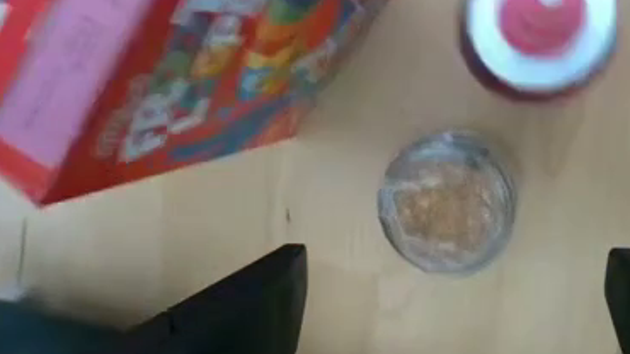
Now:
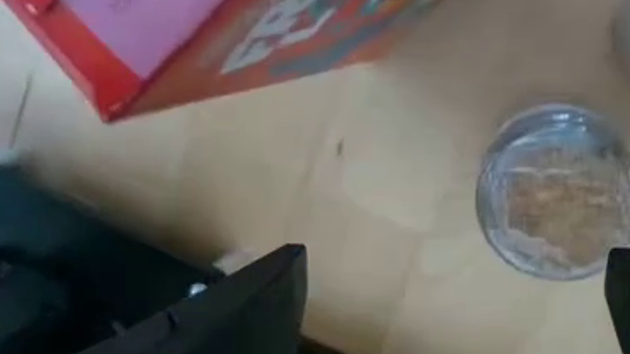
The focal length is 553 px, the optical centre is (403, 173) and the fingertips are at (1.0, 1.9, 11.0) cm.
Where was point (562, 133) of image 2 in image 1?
[428, 149]
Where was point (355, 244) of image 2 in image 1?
[323, 297]
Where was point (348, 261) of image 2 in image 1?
[321, 314]
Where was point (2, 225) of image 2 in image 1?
[20, 351]
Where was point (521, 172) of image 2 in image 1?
[402, 189]
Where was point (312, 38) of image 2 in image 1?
[203, 123]
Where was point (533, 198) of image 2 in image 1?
[419, 207]
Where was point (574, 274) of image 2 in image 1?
[470, 261]
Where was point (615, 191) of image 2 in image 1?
[476, 182]
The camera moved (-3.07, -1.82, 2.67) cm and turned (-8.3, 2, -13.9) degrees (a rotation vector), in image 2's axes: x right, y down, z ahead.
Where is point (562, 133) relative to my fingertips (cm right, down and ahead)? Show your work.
Same point in image 1: (428, 149)
Lens distortion: small
With the camera's turn undone = (428, 149) rotated by (8.3, -2, 13.9) degrees = (424, 73)
Shift in x = 424 - 562 = -138 px
Pixels from centre = 424 - 403 = 21 px
Depth = (focal length * move right - pixels from centre * move ahead) / shift = (553 * (-3.07) - 21 * 2.67) / (-138) = (-1697.71 - 56.07) / (-138) = -1753.78 / (-138) = 12.7 cm
Right of the camera = (x - centre x) * depth / focal length = (562 - 403) * 12.7 / 553 = 3.7 cm
Down from the camera = (y - centre y) * depth / focal length = (133 - 173) * 12.7 / 553 = -0.9 cm
Offset = (right, down, depth) - fingertips = (3.7, -0.9, 12.7) - (1.0, 1.9, 11.0) = (2.7, -2.8, 1.7) cm
Between the fingers? no
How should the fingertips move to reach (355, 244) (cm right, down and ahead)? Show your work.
Same point in image 1: (323, 297)
Lens distortion: small
With the camera's turn undone = (323, 297) rotated by (8.3, -2, 13.9) degrees = (287, 192)
Shift in x = 287 - 355 = -68 px
Pixels from centre = 287 - 403 = -116 px
Depth = (focal length * move right - pixels from centre * move ahead) / shift = (553 * (-3.07) - (-116) * 2.67) / (-68) = (-1697.71 - (-309.72)) / (-68) = -1387.99 / (-68) = 20.4 cm
Right of the camera = (x - centre x) * depth / focal length = (355 - 403) * 20.4 / 553 = -1.8 cm
Down from the camera = (y - centre y) * depth / focal length = (244 - 173) * 20.4 / 553 = 2.6 cm
Offset = (right, down, depth) - fingertips = (-1.8, 2.6, 20.4) - (1.0, 1.9, 11.0) = (-2.8, 0.7, 9.4) cm
Between the fingers? no
